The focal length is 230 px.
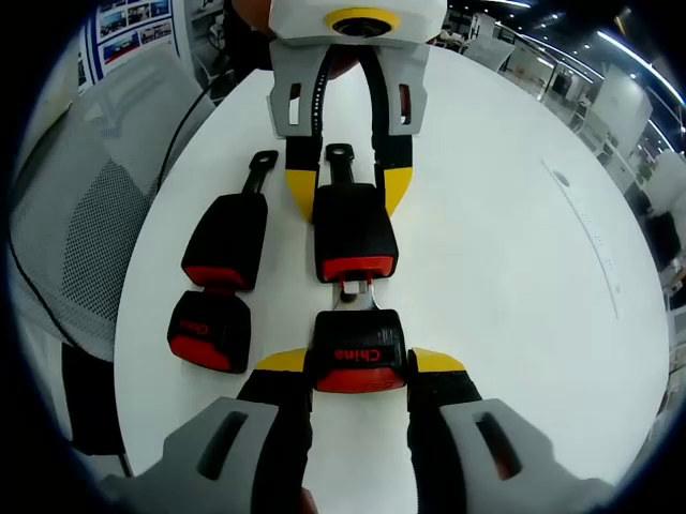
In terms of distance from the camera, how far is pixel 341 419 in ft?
0.363

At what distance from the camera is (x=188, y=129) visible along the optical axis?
0.826ft

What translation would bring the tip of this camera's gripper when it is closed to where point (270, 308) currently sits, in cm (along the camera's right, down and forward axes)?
(-5.7, -2.7, 1.8)

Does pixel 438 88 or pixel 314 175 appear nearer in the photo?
pixel 314 175

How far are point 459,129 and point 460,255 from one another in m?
0.218

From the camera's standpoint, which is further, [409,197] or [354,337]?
[409,197]

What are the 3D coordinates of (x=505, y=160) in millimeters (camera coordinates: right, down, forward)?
(217, -136, 242)

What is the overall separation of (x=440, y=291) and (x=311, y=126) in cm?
14.2

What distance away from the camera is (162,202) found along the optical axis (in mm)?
187

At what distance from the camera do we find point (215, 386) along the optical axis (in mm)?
112

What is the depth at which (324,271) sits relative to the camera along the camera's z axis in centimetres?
13.6

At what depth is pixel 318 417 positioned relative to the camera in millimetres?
111

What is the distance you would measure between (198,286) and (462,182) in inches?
10.54

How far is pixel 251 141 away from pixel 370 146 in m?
0.148

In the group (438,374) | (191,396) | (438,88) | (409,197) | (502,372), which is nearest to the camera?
(438,374)

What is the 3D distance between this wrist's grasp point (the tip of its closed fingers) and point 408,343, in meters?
0.037

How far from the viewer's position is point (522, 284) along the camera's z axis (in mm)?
165

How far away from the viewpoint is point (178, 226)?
6.79 inches

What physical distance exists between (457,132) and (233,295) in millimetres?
330

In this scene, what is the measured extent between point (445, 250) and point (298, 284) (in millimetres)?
119

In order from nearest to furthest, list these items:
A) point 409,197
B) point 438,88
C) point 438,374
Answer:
point 438,374
point 409,197
point 438,88

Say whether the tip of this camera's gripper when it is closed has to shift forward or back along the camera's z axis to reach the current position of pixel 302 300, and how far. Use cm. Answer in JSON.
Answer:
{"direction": "forward", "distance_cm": 2.3}

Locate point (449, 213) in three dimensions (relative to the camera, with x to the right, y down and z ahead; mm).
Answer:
(94, -41, 197)

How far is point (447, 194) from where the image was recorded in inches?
8.17

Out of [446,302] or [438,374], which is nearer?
[438,374]

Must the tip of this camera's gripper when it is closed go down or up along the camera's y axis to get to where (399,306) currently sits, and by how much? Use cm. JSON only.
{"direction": "up", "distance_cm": 2.8}

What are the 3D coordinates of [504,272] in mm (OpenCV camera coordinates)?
(139, 14, 171)
